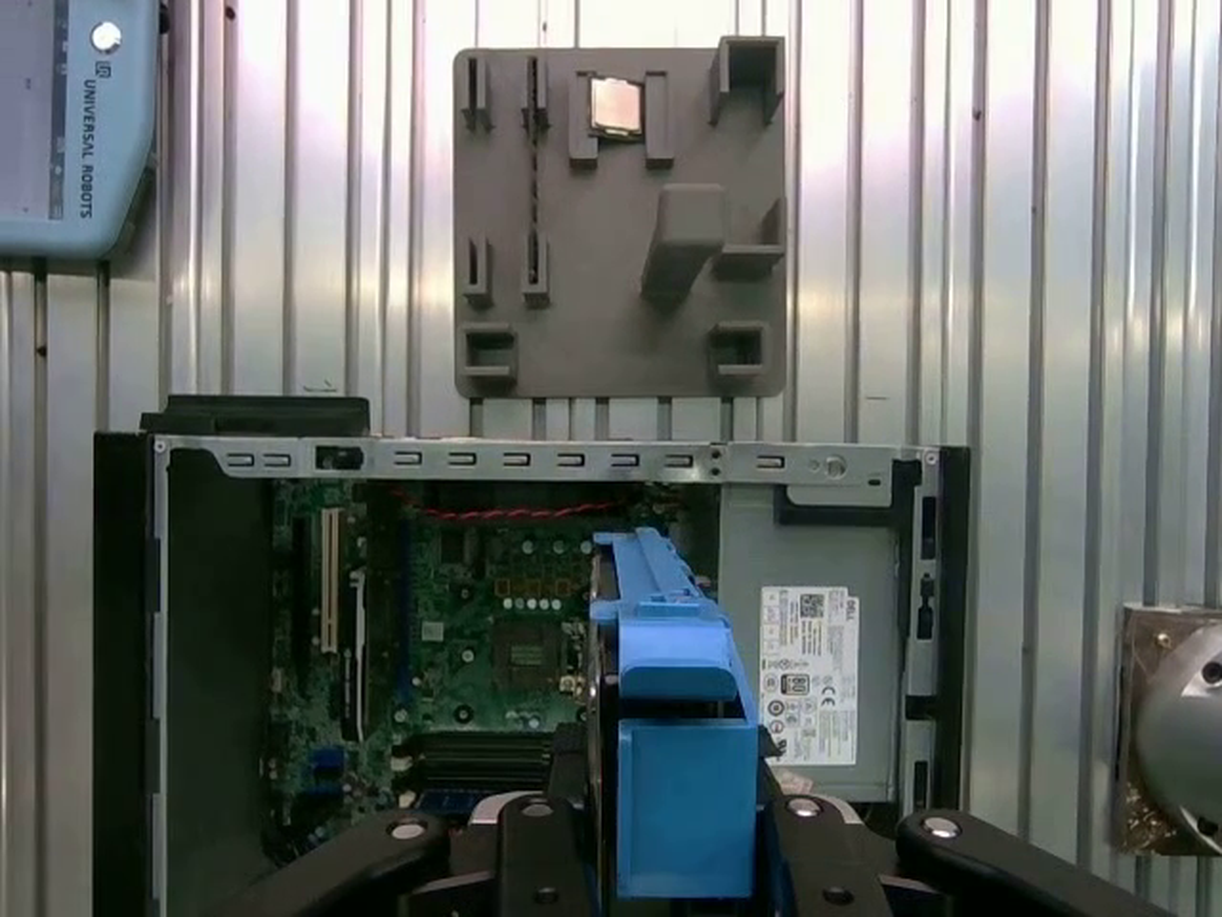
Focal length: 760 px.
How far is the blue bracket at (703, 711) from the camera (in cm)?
11.7
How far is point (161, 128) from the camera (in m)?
0.479
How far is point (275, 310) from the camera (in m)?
0.481
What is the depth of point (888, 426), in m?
0.485
